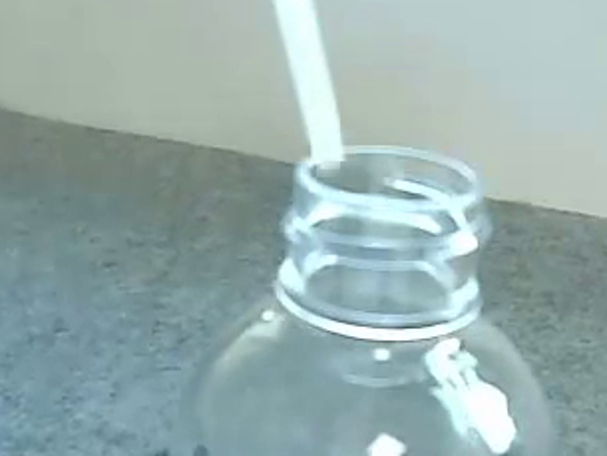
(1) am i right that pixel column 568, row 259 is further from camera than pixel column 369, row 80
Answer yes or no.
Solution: No.
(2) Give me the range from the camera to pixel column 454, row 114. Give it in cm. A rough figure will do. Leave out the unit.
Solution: 49
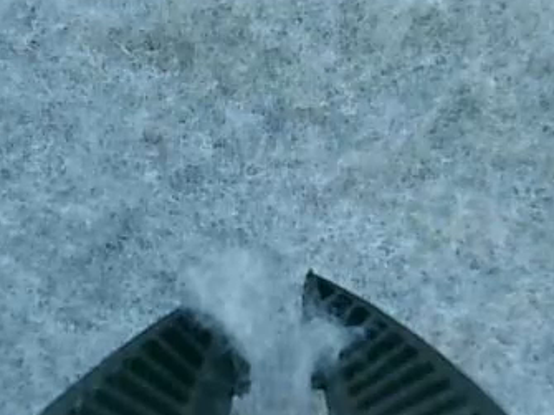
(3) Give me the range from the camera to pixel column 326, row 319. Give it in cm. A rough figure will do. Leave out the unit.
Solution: 12
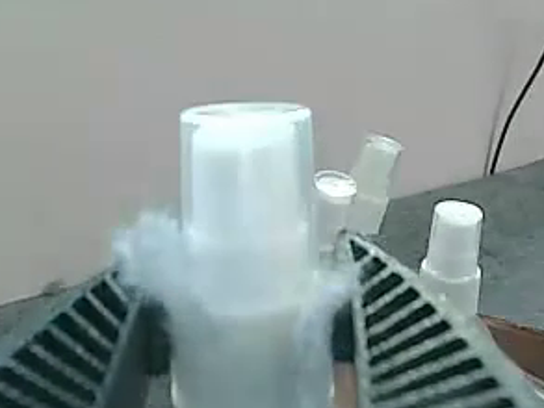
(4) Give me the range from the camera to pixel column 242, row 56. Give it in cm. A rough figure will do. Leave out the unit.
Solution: 54
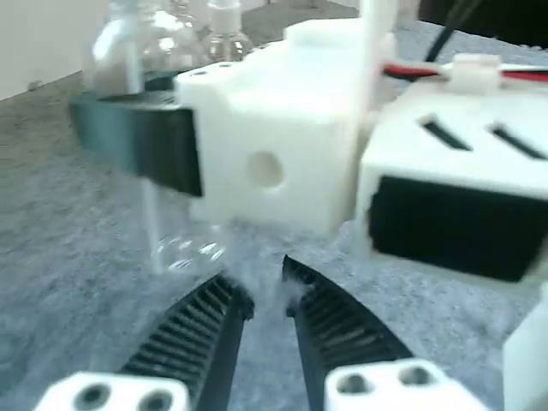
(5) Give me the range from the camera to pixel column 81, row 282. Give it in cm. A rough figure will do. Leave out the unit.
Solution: 24
